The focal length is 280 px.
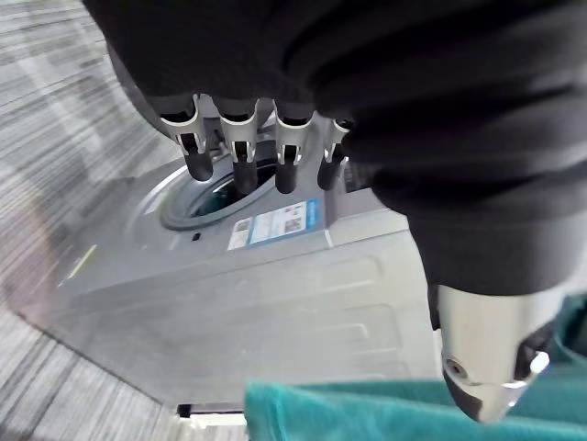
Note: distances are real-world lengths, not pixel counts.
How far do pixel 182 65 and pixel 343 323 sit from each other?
1.399 feet

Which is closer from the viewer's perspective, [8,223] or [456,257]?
[456,257]

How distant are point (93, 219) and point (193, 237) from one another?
49.3 centimetres

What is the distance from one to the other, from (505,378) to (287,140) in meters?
0.145

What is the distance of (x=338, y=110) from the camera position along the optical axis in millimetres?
64

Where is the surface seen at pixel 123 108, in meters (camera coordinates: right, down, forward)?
(-0.579, -0.390, 0.904)

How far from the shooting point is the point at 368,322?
1.415 feet

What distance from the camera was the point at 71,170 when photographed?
0.717 metres

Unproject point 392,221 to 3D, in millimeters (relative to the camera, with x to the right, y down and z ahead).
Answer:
(101, -8, 310)

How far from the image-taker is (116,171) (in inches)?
32.70

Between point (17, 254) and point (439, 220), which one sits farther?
point (17, 254)

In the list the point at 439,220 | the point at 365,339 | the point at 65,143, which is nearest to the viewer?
the point at 439,220

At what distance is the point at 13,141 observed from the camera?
2.002ft

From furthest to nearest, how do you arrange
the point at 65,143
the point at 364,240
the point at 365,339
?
the point at 65,143, the point at 365,339, the point at 364,240

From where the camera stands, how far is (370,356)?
500mm

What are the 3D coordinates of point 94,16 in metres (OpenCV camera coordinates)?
(-0.048, -0.049, 0.064)

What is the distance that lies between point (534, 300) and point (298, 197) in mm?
314

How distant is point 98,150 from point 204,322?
648 millimetres

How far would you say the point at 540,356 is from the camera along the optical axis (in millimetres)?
82

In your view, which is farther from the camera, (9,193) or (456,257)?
(9,193)

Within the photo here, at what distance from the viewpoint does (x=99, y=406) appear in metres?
0.633

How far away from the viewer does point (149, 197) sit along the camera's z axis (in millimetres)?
660

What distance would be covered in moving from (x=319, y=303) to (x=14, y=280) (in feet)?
2.047
